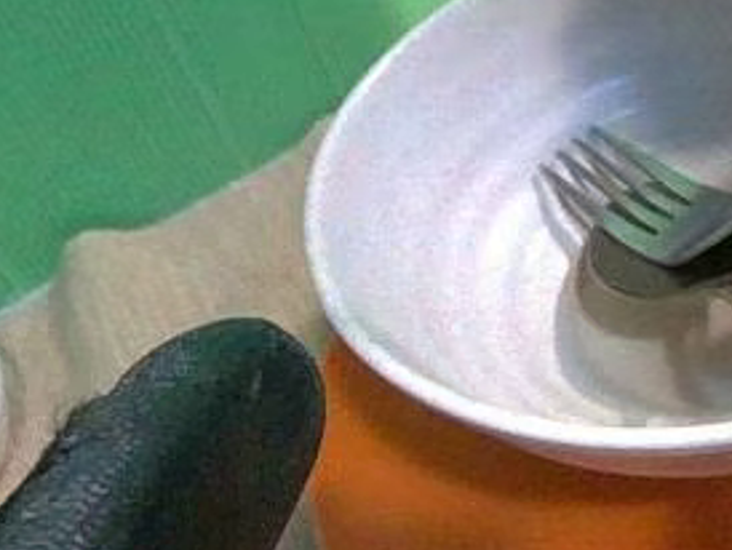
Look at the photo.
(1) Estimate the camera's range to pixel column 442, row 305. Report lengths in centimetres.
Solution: ~24.6cm
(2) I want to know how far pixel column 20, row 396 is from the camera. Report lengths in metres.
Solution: ~0.321m
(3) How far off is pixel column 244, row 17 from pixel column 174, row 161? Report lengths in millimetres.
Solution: ~52mm
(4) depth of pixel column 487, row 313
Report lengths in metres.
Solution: ~0.252m
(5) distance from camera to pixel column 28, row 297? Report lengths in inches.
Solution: ~14.6in
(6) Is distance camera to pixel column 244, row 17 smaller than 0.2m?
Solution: no
